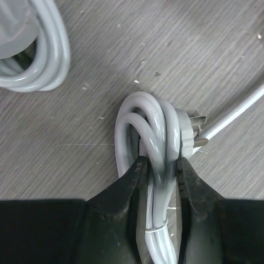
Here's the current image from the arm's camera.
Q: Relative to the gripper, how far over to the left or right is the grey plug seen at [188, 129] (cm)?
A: right by 1.7 centimetres
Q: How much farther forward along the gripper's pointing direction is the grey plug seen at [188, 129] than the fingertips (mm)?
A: 11 millimetres
